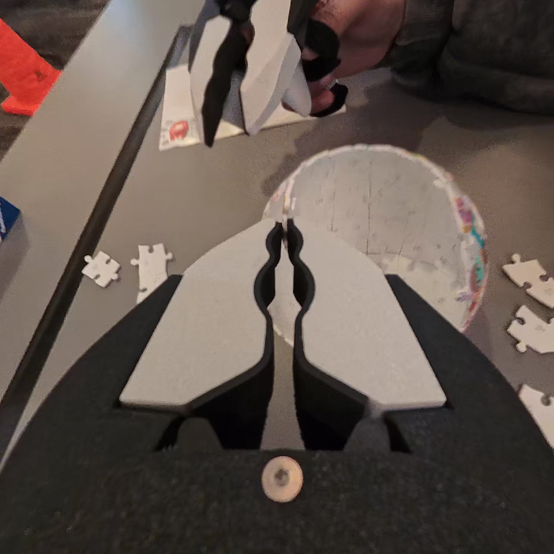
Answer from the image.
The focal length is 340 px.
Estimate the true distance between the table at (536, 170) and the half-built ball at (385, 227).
That's roughly 0.195 m.
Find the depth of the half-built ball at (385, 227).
About 0.188 m from the camera.
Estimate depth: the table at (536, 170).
It's 0.275 m away.
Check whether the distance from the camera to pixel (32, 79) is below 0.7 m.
No.
